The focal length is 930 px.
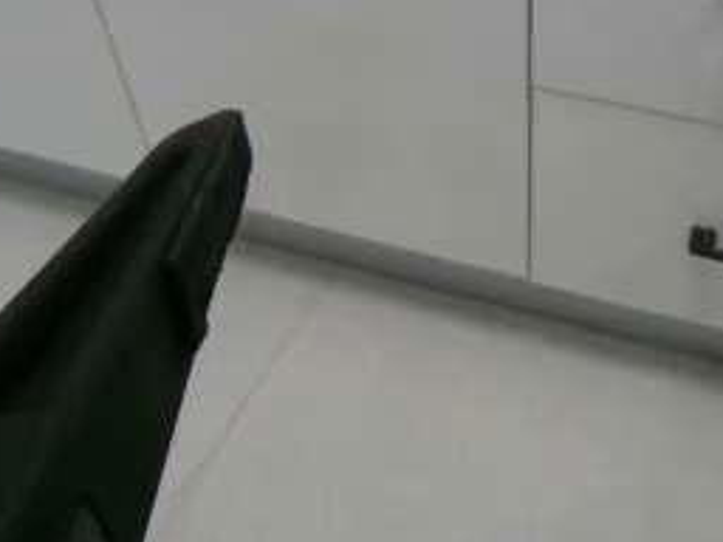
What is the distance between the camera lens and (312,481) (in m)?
0.83

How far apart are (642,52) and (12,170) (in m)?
0.80

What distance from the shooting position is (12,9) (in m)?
0.89

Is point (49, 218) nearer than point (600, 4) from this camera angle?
No

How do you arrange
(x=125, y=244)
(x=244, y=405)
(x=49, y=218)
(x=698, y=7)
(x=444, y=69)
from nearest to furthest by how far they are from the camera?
(x=125, y=244), (x=698, y=7), (x=444, y=69), (x=244, y=405), (x=49, y=218)

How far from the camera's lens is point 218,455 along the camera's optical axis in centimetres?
86.5

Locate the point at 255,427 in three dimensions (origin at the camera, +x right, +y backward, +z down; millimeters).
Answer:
(-89, -875, 138)

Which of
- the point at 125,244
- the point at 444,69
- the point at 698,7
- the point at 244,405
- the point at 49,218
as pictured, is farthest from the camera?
the point at 49,218

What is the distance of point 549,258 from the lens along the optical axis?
2.562 feet

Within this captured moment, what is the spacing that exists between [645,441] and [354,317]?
0.30 metres

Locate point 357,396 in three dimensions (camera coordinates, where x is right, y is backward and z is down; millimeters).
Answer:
(0, -877, 114)

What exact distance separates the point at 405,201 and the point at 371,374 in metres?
0.17

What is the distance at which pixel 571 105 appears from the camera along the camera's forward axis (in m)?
0.66

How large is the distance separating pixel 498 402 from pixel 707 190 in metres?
0.29

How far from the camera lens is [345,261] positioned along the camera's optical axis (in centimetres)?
96.8

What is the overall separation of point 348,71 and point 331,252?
264 mm

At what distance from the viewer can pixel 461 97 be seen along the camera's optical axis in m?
0.71

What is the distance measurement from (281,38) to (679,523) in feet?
1.67

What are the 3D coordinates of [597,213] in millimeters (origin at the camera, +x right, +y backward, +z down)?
(188, -721, -45)

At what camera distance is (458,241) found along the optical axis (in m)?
0.82

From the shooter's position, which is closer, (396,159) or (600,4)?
(600,4)

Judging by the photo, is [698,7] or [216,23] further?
[216,23]

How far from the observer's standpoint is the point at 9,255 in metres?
1.07
